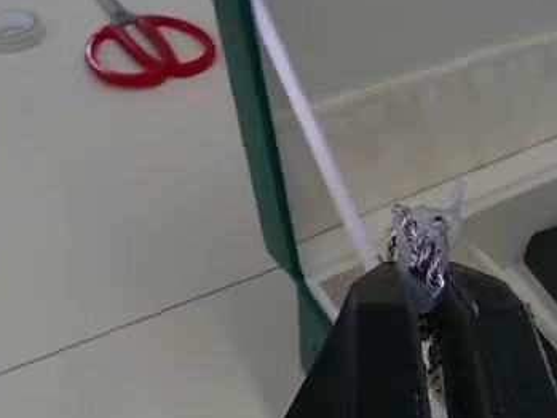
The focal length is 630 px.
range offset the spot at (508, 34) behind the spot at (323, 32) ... 1.4 in
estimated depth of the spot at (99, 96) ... 17.2 in
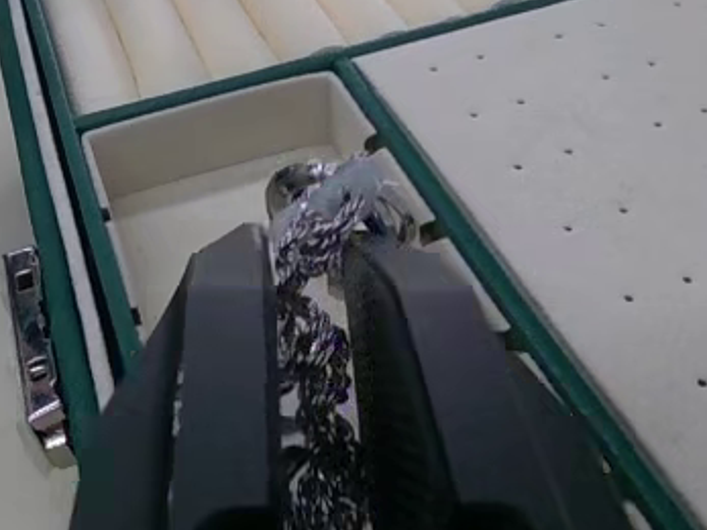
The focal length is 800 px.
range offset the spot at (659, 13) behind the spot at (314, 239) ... 2.7 in
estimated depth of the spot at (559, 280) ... 4.9 in
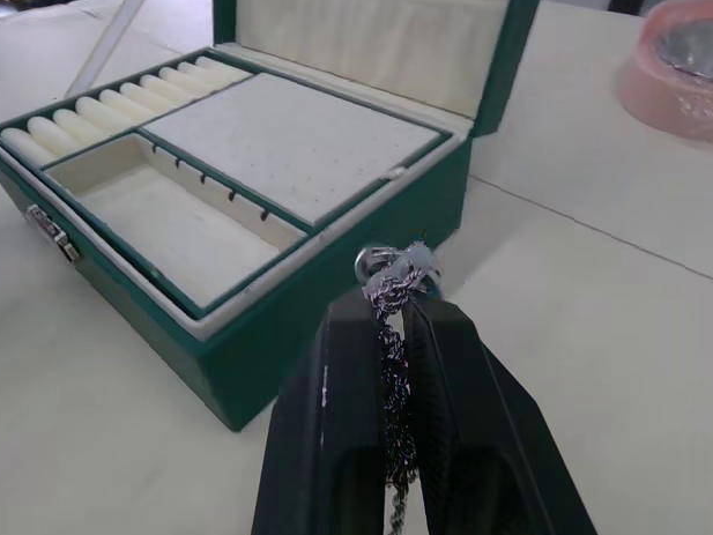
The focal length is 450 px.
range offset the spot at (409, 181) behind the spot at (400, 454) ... 5.0 in
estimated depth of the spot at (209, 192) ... 8.5 in
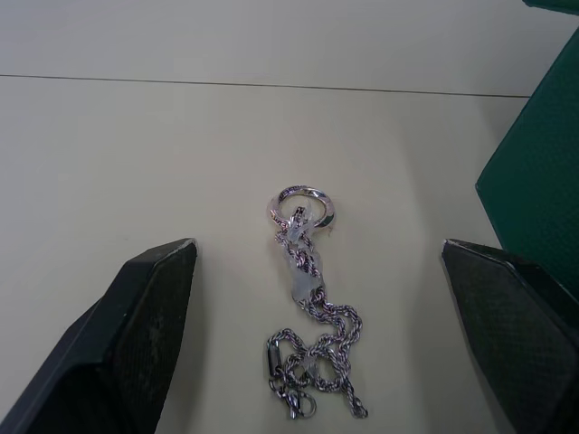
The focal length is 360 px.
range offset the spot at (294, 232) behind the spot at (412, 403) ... 1.1 in
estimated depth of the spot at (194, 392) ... 3.2 in
